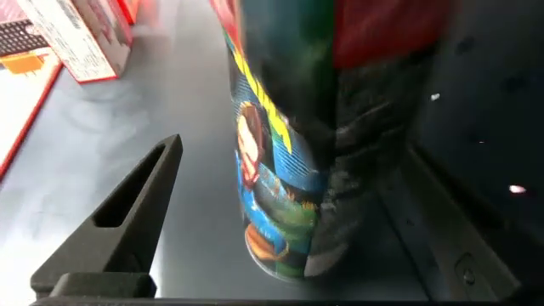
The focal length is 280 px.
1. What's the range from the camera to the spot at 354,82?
Depth: 6.9 cm.
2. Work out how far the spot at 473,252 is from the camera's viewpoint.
7.6 cm from the camera.
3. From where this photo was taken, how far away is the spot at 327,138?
8.0 cm or so.
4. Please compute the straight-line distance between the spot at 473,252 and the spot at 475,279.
That's roughly 0.7 cm.
